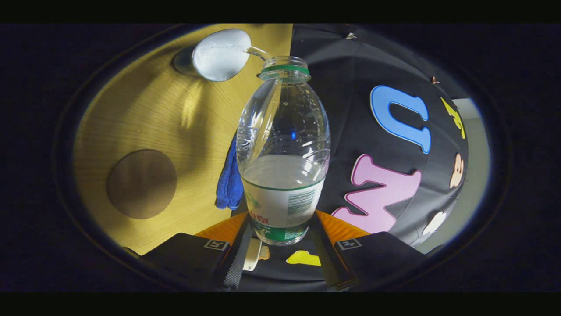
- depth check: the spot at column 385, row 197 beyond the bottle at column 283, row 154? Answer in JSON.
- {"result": true}
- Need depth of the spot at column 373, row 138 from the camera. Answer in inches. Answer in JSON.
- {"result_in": 21.6}
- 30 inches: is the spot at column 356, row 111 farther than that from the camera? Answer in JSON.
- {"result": false}
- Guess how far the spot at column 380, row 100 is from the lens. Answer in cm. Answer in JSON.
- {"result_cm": 46.4}
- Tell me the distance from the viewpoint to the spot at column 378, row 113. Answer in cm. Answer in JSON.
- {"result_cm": 49.4}
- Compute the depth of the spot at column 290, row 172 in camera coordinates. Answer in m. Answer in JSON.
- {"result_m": 0.088}
